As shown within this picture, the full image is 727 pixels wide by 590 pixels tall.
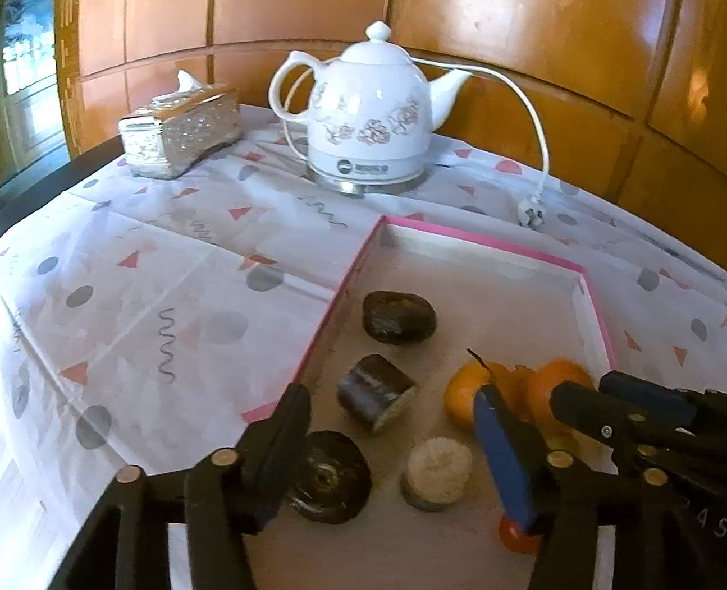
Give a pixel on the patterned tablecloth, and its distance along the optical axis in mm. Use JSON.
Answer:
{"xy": [129, 289], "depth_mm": 246}

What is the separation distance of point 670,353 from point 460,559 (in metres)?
0.282

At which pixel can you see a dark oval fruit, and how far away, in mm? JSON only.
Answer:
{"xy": [397, 317], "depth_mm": 199}

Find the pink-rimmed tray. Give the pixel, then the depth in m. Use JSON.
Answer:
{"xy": [333, 300], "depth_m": 0.204}

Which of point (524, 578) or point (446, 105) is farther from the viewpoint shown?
point (446, 105)

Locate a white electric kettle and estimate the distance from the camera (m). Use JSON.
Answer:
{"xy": [369, 119], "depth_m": 0.321}

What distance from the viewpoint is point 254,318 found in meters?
0.233

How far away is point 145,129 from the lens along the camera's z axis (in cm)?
35.8

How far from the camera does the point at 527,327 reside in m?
0.237

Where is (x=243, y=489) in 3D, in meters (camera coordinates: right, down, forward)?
(-0.028, 0.044, 0.067)

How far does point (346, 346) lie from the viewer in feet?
0.707

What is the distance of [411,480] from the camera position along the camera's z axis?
0.438 feet

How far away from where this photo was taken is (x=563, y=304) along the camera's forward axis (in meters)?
0.257

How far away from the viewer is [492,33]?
0.341 metres

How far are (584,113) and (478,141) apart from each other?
0.544 ft

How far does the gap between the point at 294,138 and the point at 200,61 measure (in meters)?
0.363

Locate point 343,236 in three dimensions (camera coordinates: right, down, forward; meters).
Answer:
(-0.018, -0.052, 0.304)

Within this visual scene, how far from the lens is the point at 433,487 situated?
131 mm

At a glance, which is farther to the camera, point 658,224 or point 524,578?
point 658,224

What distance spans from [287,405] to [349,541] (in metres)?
0.086

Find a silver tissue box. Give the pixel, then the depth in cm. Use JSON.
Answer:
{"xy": [180, 130], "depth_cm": 38.0}

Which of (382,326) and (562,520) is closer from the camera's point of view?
(562,520)
